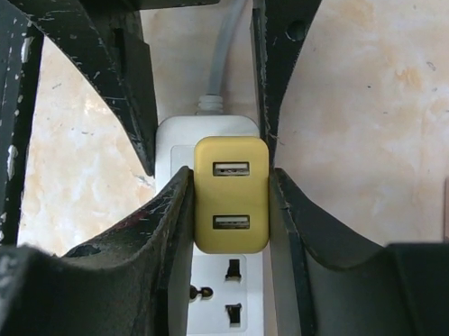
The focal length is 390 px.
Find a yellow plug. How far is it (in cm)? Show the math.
Location: (231, 231)
Edges: (231, 136), (231, 252)
Apparent size = 252 − 136 = 116 px
Actual size ≈ 3.9 cm
Depth = focal length × actual size ÷ apparent size = 390 × 3.9 ÷ 116 = 13.1 cm
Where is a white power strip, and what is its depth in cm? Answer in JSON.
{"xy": [236, 291], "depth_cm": 17.1}
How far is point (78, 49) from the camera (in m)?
0.129
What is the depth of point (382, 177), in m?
0.209
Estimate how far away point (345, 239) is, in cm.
8.0
